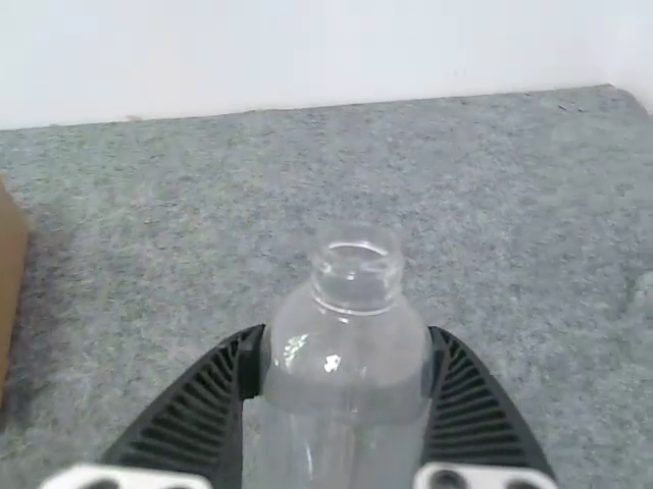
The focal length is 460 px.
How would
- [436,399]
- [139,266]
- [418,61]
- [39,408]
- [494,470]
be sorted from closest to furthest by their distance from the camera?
[494,470]
[436,399]
[39,408]
[139,266]
[418,61]

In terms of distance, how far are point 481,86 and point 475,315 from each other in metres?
0.285

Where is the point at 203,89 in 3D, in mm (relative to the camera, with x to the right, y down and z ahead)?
(-121, -144, 423)

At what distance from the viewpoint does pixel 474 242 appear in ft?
1.084

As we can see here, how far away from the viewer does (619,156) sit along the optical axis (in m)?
0.407

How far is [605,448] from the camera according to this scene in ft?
0.785

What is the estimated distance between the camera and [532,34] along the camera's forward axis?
44.7 cm

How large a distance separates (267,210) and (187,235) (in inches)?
2.40

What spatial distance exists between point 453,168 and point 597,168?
0.404 feet

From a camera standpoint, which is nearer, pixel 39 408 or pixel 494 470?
pixel 494 470

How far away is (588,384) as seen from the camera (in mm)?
262

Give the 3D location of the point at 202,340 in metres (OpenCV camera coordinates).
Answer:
(-0.078, 0.056, 0.270)

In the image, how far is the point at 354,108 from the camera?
0.445 m

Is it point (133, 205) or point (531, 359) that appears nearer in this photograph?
point (531, 359)

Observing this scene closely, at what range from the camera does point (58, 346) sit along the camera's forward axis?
0.263 m

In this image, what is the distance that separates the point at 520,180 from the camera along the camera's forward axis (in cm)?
37.7

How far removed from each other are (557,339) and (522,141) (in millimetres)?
204
